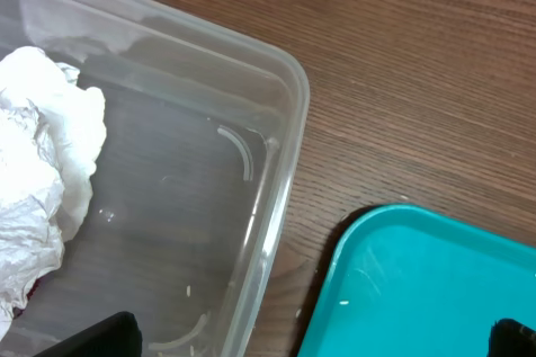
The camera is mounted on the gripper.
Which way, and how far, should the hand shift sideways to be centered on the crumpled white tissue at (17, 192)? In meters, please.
Left by 0.146 meters.
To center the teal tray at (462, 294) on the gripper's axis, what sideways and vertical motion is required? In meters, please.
Right by 0.106 meters; down by 0.103 meters.
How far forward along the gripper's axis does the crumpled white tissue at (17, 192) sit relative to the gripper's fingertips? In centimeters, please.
Approximately 9.1 centimeters.
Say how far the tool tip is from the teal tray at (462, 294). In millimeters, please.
Approximately 202 millimeters.
